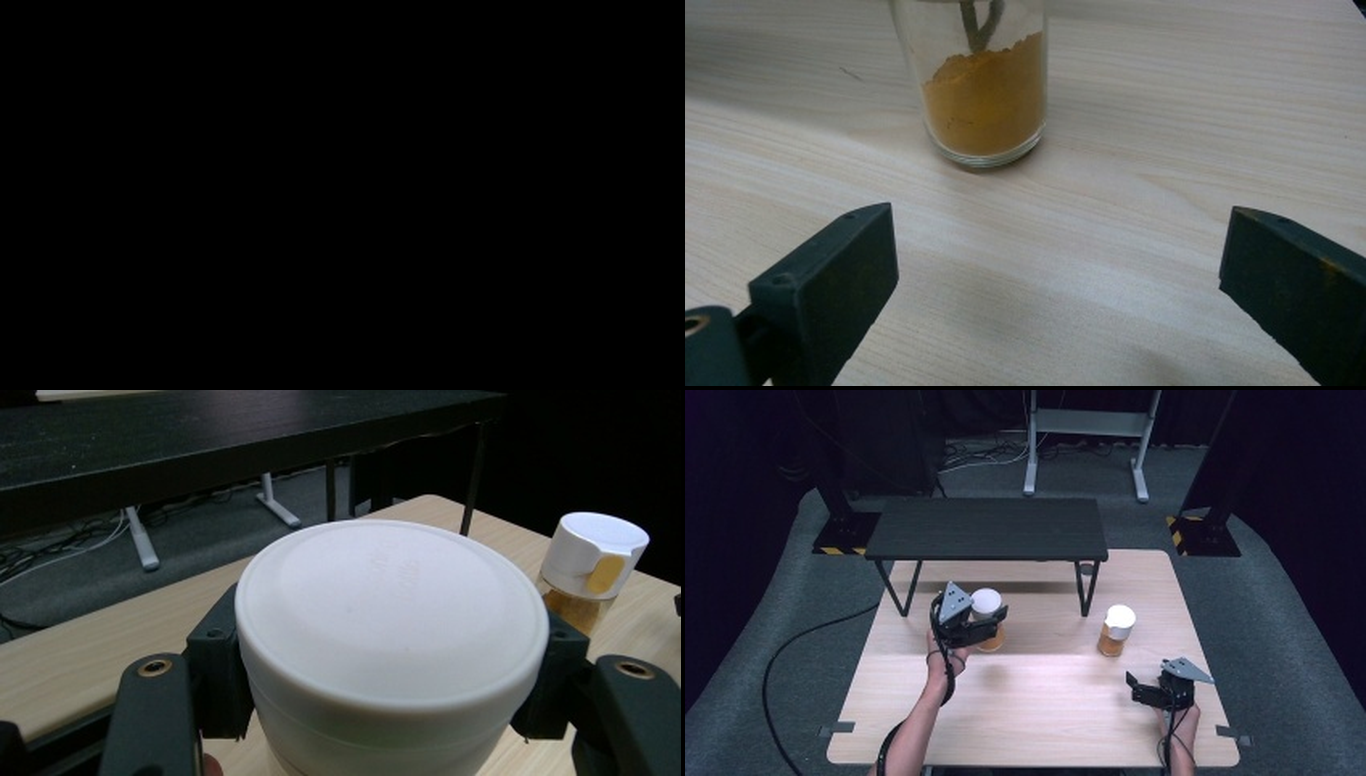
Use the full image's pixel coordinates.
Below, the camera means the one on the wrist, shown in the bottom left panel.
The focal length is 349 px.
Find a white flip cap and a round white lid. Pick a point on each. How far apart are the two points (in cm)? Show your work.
White flip cap: pixel (594, 570), depth ≈ 26.0 cm
Round white lid: pixel (394, 624), depth ≈ 6.5 cm
Offset in the image plane ≈ 18.4 cm
Depth offset = 26.0 − 6.5 = 19.5 cm
Straight-line distance = √(offset in the image plane² + depth offset²) = √(18.4² + 19.5²) = 26.8 cm
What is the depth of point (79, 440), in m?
0.16
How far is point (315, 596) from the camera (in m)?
0.07
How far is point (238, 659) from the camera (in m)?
0.08
